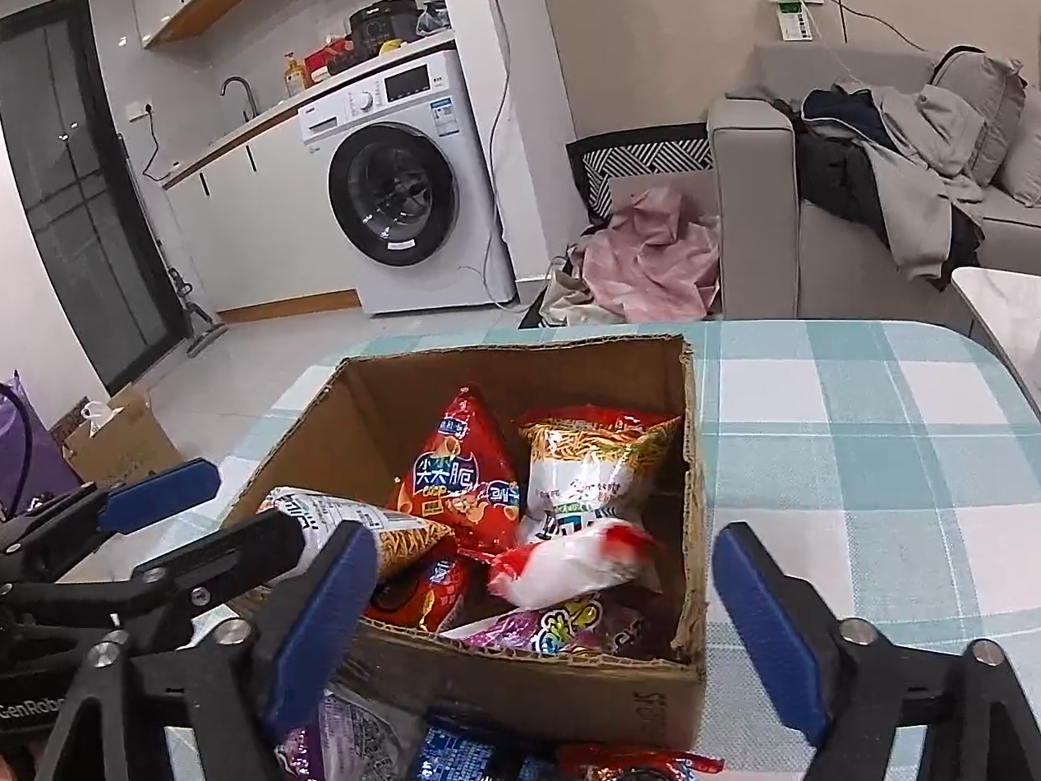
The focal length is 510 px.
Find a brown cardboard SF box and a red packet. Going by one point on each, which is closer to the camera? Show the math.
Brown cardboard SF box: at (363, 429), depth ≈ 29.6 cm
Red packet: at (459, 482), depth ≈ 23.8 cm
Depths: 23.8 < 29.6
Answer: red packet
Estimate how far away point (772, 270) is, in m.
1.28
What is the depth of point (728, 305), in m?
1.41
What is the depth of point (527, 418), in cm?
26.4
